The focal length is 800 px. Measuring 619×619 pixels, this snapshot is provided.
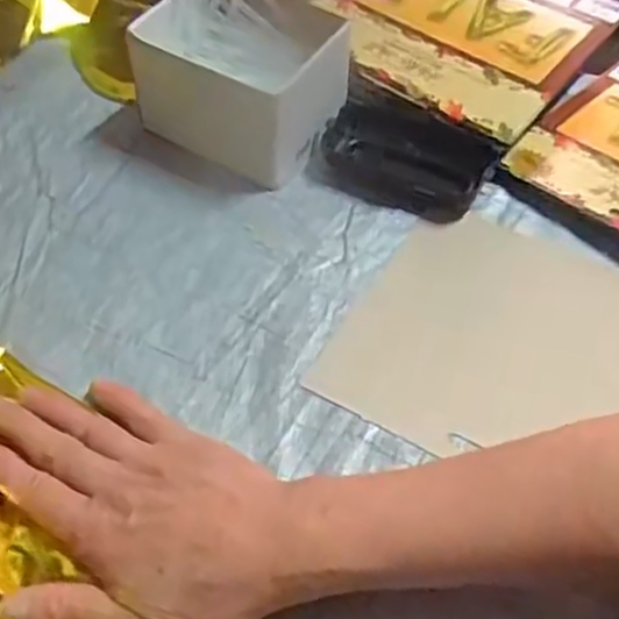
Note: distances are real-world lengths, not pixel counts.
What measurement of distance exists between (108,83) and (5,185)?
0.124m

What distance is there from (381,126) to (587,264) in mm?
162

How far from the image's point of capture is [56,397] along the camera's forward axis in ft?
1.383

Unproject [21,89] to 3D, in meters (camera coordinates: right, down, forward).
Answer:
(-0.214, -0.164, 0.591)

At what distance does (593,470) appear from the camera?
308mm

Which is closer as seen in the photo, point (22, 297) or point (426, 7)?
point (22, 297)

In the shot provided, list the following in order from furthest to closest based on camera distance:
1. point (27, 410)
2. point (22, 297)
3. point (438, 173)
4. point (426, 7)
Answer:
point (426, 7) > point (438, 173) > point (22, 297) > point (27, 410)

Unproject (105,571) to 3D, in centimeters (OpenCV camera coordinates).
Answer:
(-8.8, 11.3, 34.9)

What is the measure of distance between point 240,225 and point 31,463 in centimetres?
19.5

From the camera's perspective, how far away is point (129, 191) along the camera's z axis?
20.72 inches

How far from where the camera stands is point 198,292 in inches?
18.67

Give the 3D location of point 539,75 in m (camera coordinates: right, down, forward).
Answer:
(0.153, -0.156, 0.531)

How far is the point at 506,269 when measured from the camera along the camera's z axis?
1.601 feet

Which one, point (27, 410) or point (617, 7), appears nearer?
point (27, 410)

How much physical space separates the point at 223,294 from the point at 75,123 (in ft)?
0.639

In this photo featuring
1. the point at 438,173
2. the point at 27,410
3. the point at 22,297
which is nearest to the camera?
the point at 27,410

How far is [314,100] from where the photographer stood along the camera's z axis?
52.5cm

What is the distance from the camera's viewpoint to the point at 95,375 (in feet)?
1.435

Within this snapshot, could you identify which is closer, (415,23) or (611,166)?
(611,166)

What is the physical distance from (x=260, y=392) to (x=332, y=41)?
9.29 inches

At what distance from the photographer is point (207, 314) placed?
0.464m

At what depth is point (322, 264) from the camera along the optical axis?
1.608ft

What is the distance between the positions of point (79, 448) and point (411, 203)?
9.95 inches
